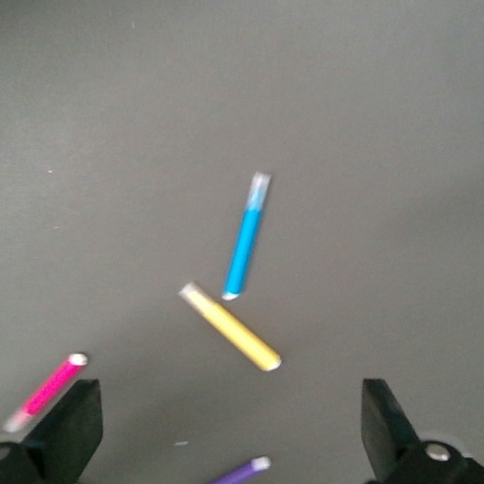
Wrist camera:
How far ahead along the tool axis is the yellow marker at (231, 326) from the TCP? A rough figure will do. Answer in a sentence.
In the pointing direction, the distance still to close between the jaws and the yellow marker at (231, 326) is 30 cm.

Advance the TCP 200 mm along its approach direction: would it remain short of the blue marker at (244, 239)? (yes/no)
Yes

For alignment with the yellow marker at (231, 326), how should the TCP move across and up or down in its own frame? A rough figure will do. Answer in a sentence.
To center the yellow marker at (231, 326) on the tool axis, the gripper moves 1 cm to the left and 7 cm down.

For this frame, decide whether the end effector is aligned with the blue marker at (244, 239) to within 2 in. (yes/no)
Yes

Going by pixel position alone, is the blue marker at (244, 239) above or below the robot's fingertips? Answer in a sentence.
In the shot, the blue marker at (244, 239) is above the robot's fingertips.

